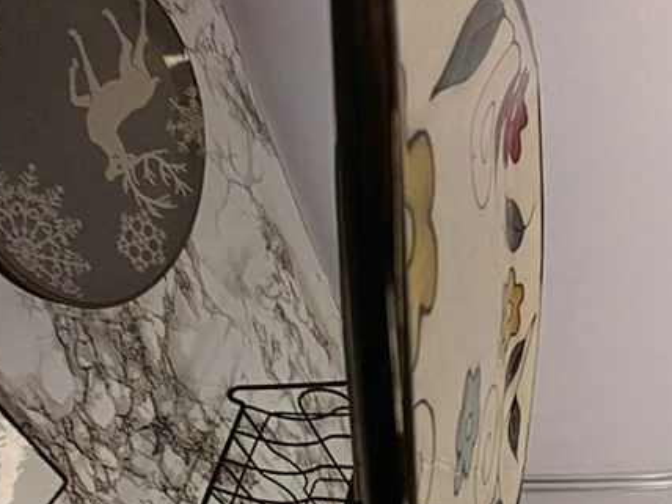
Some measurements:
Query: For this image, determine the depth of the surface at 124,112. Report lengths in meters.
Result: Somewhere near 0.326 meters.
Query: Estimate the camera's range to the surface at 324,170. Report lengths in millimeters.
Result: Its depth is about 603 millimeters.
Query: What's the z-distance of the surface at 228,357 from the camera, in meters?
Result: Roughly 0.464 meters.
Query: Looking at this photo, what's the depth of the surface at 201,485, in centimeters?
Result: It's 40.4 centimeters away.
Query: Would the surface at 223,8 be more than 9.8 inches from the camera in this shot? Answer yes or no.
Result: yes
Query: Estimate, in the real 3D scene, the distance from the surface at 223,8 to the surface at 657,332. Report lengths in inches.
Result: approx 26.7 inches
